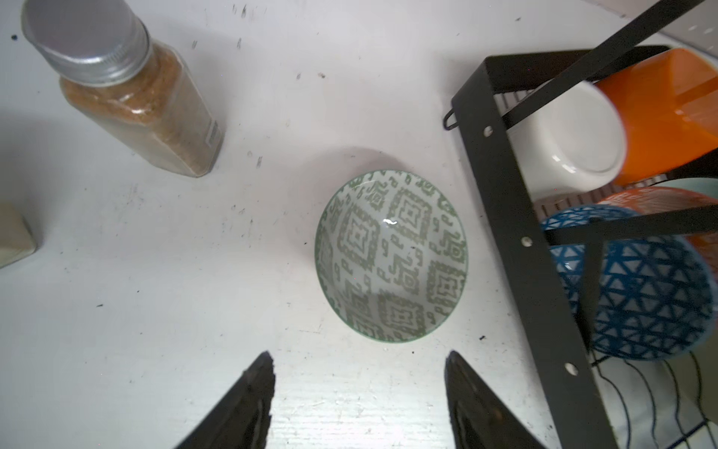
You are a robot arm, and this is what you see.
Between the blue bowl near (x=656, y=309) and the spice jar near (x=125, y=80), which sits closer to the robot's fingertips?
the spice jar
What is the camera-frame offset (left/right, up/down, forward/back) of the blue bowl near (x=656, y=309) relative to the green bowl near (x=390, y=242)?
right by 8.3 in, down by 1.9 in, back by 1.2 in
